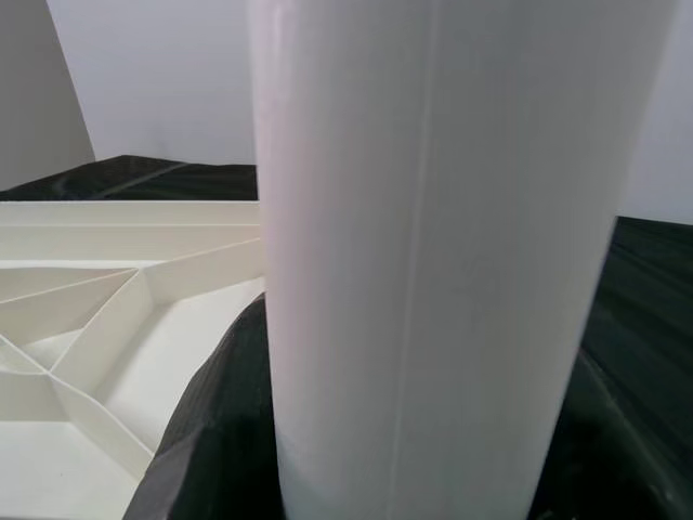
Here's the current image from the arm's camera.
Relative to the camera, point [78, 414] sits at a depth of 23.5 centimeters.
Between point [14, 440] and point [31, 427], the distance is 0.9 centimeters.
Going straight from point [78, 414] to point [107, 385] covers 2.5 centimeters.
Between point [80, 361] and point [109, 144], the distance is 67.3 centimeters.
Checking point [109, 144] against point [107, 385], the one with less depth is point [107, 385].
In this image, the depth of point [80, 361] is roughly 25.9 centimeters.
